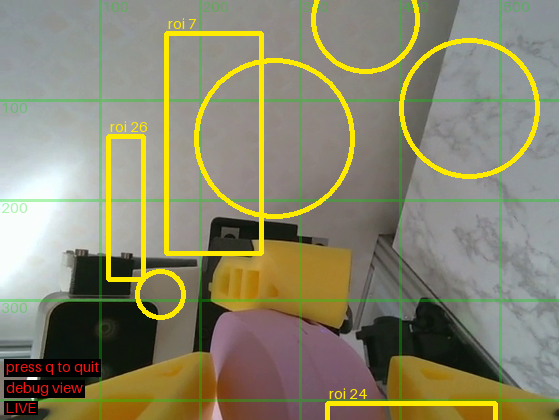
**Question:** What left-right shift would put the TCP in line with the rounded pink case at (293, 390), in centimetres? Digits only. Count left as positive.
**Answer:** 0.2

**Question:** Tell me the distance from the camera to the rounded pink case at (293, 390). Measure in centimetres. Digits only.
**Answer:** 7.7

